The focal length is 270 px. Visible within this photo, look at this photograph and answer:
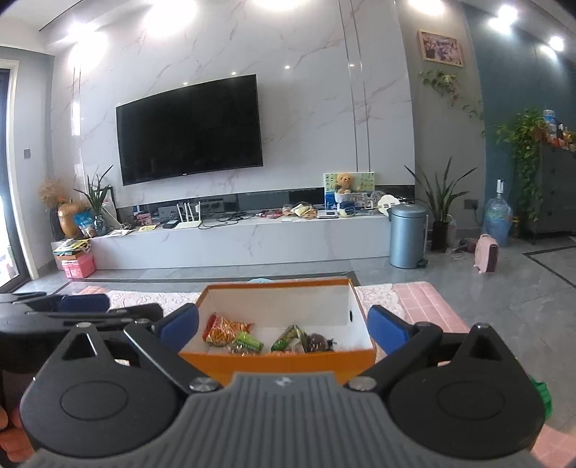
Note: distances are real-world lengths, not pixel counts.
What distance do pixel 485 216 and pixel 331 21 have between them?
207.7cm

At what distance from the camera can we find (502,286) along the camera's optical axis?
4.106 ft

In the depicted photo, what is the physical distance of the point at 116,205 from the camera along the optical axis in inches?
82.32

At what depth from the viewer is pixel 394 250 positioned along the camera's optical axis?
1719 millimetres

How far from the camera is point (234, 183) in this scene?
2.007m

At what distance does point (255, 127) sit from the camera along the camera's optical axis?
5.788 ft

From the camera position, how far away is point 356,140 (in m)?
1.870

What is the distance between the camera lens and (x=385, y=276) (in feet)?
5.306

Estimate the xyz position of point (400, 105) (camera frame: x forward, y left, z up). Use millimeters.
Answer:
(1750, -883, 1058)

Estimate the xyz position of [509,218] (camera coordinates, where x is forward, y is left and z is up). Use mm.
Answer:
(1686, -1896, 206)

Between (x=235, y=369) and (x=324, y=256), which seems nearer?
(x=235, y=369)

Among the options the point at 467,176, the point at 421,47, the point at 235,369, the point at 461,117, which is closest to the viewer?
the point at 235,369

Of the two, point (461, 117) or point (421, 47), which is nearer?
point (421, 47)

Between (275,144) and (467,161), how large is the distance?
163.7 centimetres

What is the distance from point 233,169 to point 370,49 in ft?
4.687

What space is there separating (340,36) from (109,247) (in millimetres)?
2513

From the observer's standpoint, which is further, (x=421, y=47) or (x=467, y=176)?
(x=467, y=176)

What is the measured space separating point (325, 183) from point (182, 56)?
1.571 m

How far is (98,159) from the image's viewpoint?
1.932 metres

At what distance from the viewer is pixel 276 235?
186.4 centimetres

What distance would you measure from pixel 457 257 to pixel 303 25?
211.3 centimetres

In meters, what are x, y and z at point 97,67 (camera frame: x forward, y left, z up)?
(1.659, 1.768, 1.650)

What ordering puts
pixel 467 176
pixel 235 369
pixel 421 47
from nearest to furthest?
pixel 235 369 < pixel 421 47 < pixel 467 176
